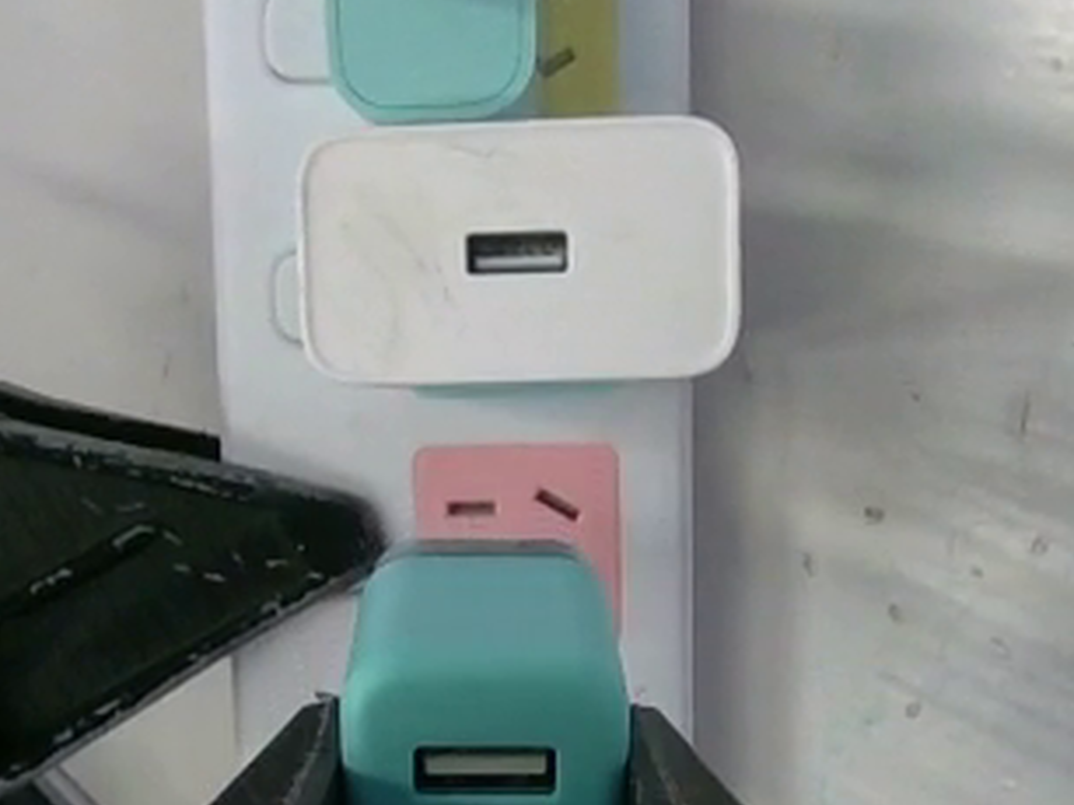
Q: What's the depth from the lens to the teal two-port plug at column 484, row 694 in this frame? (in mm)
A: Estimated at 123 mm.
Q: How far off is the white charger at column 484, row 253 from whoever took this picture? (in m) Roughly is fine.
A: Roughly 0.17 m from the viewpoint.
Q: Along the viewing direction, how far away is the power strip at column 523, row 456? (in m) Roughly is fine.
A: Its depth is about 0.22 m.
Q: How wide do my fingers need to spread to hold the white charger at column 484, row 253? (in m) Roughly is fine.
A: Approximately 0.03 m.
